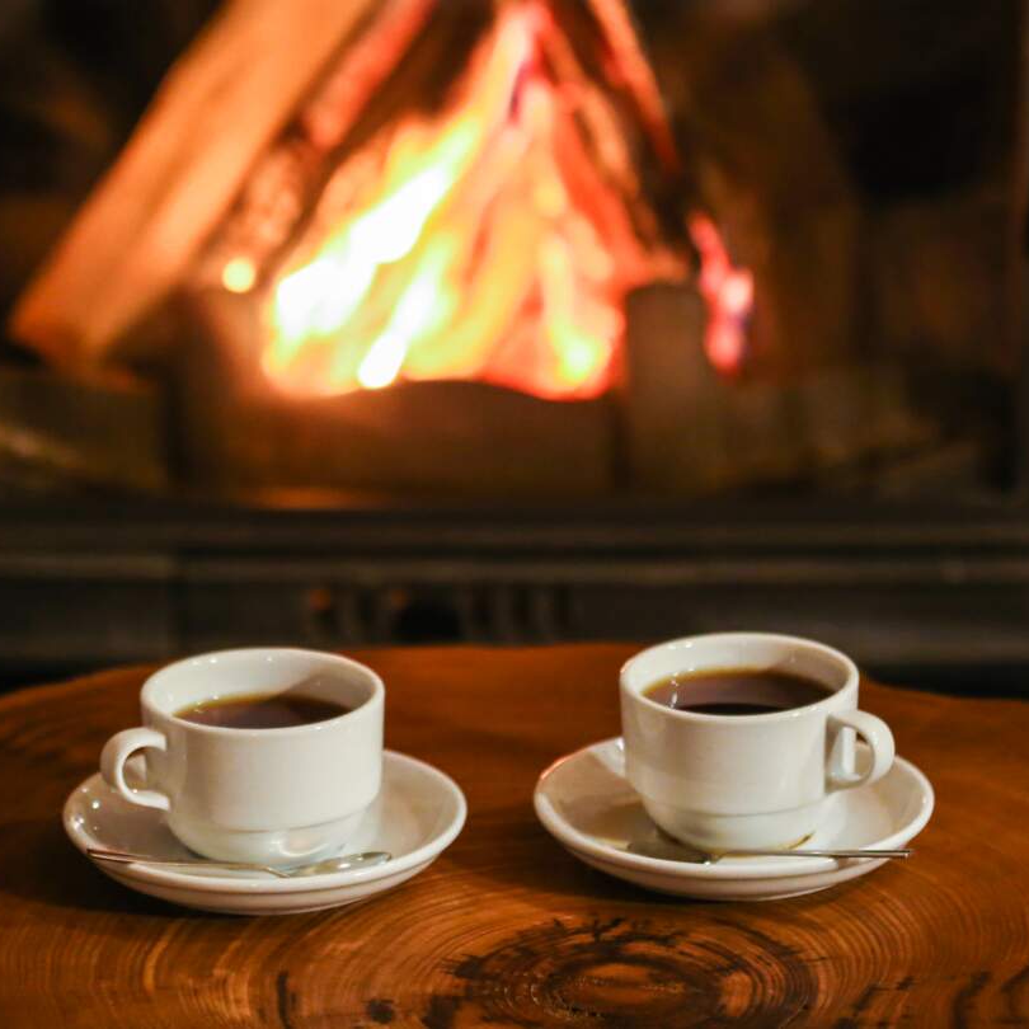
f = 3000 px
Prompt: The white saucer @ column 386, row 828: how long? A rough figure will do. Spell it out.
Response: fourteen centimetres

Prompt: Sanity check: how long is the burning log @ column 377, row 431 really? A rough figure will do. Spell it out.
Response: twenty-eight centimetres

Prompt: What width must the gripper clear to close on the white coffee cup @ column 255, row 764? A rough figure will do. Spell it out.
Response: eight centimetres

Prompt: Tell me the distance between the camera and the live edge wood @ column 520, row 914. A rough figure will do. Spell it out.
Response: one hundred ten centimetres

